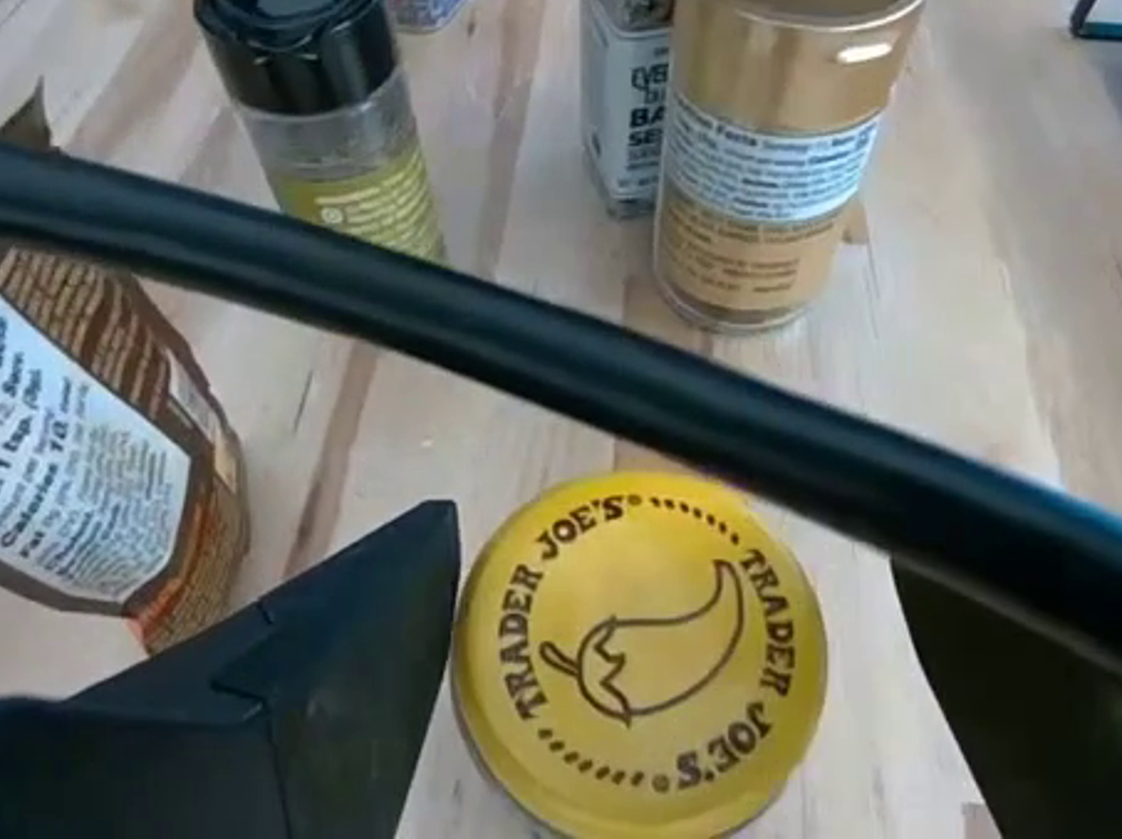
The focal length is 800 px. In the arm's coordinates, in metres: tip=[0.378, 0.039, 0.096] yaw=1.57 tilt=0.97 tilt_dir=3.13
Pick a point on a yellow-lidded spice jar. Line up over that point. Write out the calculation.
Yellow-lidded spice jar: pixel (640, 649)
Spot straight below the gripper: (680, 534)
Error right in the picture: about -0.006 m
Error up in the picture: about -0.017 m
Picture right, in the arm's axes = (cos(yaw), sin(yaw)) = (cos(1.57), sin(1.57)) = (0.001, 1.000)
Picture up, in the arm's axes = (-sin(yaw), cos(yaw)) = (-1.000, 0.001)
Move = error right * picture right + error up * picture up = -0.006 * (0.001, 1.000) + (-0.017) * (-1.000, 0.001) = (0.017, -0.006) m
New position = tip + move = (0.378, 0.039) + (0.017, -0.006) = (0.395, 0.033) m
Distance to move = sqrt(0.017^2 + (-0.006)^2) = 0.018 m
Lined up before the move (within 0.02 m)? 0.018 < 0.02, so yes
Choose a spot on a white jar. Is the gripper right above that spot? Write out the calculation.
White jar: pixel (627, 73)
Spot straight below the gripper: (680, 534)
Error right in the picture: about -0.004 m
Error up in the picture: about 0.170 m
Picture right, in the arm's axes = (cos(yaw), sin(yaw)) = (cos(1.57), sin(1.57)) = (0.001, 1.000)
Picture up, in the arm's axes = (-sin(yaw), cos(yaw)) = (-1.000, 0.001)
Move = error right * picture right + error up * picture up = -0.004 * (0.001, 1.000) + 0.170 * (-1.000, 0.001) = (-0.170, -0.004) m
New position = tip + move = (0.378, 0.039) + (-0.170, -0.004) = (0.208, 0.035) m
Distance to move = sqrt((-0.170)^2 + (-0.004)^2) = 0.170 m
Lined up (within 0.02 m)? 0.170 >= 0.02, so no
